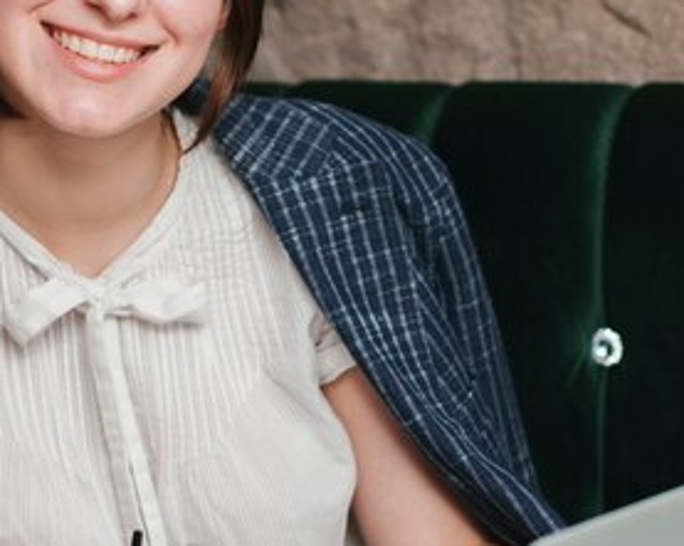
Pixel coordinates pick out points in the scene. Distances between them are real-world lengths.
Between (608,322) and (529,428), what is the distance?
12 cm

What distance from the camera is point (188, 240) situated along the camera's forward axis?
1476mm

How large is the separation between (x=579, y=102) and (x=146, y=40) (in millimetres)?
391

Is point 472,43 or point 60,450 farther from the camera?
point 472,43

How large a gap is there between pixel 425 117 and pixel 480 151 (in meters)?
0.07

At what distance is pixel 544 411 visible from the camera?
1.62 meters

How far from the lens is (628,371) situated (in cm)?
158

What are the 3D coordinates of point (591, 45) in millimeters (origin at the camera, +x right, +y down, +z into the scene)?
(241, -219, 1876)

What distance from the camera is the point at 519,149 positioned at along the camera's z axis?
5.25 feet

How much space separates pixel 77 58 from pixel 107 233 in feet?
0.48

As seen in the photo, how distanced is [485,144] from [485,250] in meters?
0.09

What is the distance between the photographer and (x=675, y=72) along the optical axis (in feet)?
6.05

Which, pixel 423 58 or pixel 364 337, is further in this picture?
pixel 423 58

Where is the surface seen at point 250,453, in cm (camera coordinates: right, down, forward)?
(-7, 13, 145)

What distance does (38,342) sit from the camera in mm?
1430

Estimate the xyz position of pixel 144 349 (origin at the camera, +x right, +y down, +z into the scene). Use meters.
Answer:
(-0.15, 0.06, 1.43)

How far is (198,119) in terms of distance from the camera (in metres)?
1.51

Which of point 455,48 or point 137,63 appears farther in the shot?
point 455,48

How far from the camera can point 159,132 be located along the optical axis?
59.2 inches

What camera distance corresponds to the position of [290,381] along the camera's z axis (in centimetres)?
146

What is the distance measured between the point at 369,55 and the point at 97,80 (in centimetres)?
64
